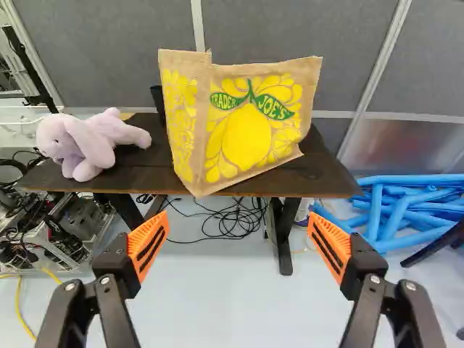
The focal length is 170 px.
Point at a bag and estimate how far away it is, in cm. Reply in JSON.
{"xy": [239, 119], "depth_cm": 49.3}
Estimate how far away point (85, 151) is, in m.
0.482
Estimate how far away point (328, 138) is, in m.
1.088
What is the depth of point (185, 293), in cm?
83.1
